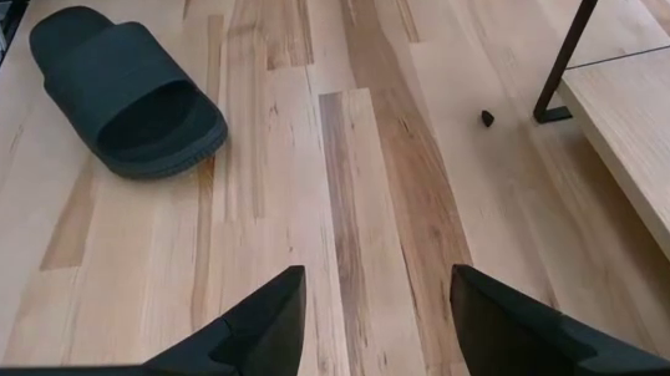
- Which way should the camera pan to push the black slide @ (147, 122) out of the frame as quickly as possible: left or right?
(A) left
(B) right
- (B) right
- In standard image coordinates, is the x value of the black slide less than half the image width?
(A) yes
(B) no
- (A) yes
